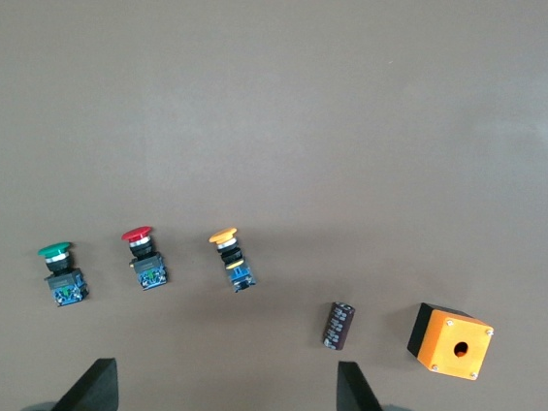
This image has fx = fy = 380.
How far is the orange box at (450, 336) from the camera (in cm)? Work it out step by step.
Actual size ≈ 8.5 cm
Opposite edges: (438, 372), (459, 313)
Size in pixels = sqrt((459 - 438)^2 + (372 - 313)^2) = 63 px
Depth = focal length * actual size / size in pixels = 380 * 8.5 / 63 = 51.3 cm
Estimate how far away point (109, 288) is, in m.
0.513
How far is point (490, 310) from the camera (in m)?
0.562
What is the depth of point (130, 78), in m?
0.475
